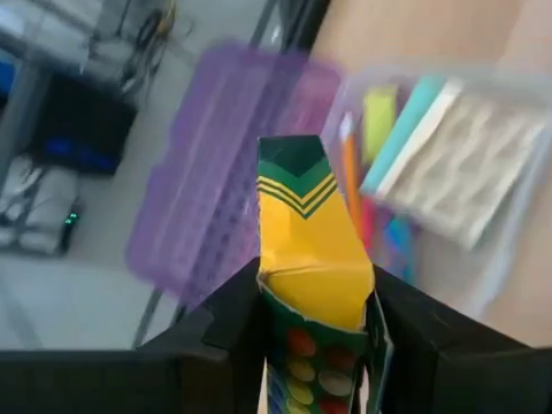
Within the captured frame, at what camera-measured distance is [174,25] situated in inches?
90.99

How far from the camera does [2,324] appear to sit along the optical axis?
2.58 metres

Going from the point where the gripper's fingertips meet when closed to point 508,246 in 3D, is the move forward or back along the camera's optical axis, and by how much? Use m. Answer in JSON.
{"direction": "forward", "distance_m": 0.099}

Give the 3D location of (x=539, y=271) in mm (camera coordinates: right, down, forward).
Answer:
(142, 35, 197)

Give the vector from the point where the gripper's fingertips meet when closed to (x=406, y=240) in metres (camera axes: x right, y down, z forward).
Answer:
(0.072, 0.001, 0.124)

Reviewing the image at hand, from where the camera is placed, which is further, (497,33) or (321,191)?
(497,33)

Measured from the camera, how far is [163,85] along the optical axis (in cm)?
216.8

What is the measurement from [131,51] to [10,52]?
2.296ft

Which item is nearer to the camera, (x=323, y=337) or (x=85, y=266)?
(x=323, y=337)

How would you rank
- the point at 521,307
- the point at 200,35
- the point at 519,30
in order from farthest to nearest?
the point at 200,35
the point at 519,30
the point at 521,307

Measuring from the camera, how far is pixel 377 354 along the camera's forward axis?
81 millimetres

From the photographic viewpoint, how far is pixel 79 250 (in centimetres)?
219.2

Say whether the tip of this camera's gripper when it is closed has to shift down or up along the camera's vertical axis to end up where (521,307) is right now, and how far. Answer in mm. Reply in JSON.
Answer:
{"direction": "down", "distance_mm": 34}

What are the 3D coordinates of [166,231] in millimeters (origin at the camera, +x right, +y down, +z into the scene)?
(-100, 23, 339)

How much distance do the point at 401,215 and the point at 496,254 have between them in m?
0.06

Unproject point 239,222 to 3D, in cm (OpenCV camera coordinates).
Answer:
(-3.1, 1.3, 31.6)

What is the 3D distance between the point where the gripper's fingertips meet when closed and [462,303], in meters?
0.15

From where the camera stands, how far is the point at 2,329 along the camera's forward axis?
2.56 metres

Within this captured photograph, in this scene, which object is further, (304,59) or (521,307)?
(304,59)

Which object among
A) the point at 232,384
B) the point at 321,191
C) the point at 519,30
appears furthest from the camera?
the point at 519,30

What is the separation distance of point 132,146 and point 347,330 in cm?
227.2

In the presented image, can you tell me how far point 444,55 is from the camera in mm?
261

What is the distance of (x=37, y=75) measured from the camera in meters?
1.96

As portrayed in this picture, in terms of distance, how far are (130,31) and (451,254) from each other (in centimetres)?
289.5

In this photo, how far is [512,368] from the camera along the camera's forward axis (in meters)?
0.04

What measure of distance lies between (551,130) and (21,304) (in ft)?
9.91

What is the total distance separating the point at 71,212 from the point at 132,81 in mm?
939
